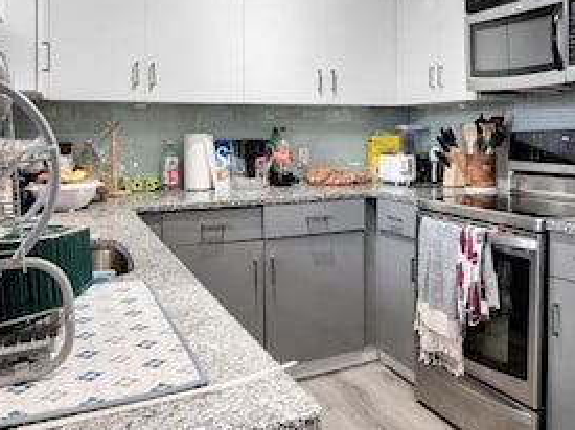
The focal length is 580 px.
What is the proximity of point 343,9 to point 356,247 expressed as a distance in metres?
1.37

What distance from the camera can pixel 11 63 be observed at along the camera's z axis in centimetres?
215

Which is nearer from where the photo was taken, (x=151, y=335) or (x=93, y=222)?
(x=151, y=335)

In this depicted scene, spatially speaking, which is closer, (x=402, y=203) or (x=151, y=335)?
(x=151, y=335)

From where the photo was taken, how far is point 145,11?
9.43 feet

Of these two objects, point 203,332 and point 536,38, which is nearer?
point 203,332

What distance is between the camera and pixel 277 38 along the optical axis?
3117 mm

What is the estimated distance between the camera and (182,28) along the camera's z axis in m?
2.95

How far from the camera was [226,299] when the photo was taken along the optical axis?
2.82 metres

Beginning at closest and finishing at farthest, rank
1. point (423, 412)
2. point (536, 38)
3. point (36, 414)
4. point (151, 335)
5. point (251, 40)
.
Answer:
point (36, 414)
point (151, 335)
point (536, 38)
point (423, 412)
point (251, 40)

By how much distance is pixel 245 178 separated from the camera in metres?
3.37

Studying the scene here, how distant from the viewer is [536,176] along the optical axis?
8.26 feet

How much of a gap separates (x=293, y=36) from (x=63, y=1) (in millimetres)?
1142

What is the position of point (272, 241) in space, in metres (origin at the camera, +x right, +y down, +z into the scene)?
(-0.05, 0.11, 2.86)

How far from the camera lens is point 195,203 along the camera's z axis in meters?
2.72

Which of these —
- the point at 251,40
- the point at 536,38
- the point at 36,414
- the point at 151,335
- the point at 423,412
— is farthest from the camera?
the point at 251,40

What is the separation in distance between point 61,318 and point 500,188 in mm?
2325

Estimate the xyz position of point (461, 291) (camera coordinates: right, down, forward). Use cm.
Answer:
(66, 28, 215)

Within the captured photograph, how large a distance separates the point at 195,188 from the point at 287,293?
78 centimetres

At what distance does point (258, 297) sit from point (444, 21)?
1.70 metres

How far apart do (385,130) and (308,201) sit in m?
1.13

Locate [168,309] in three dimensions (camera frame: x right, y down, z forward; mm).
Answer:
(-207, 166, 1108)

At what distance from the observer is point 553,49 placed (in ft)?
6.76
